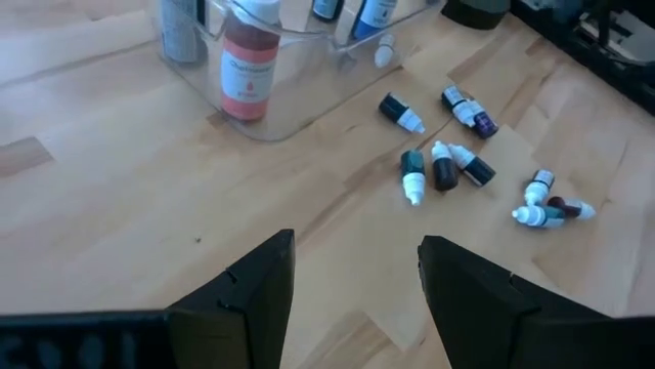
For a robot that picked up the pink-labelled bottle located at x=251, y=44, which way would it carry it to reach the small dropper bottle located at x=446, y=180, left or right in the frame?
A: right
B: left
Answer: A: right
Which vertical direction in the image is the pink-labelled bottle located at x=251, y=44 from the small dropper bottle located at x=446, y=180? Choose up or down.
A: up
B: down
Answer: A: up
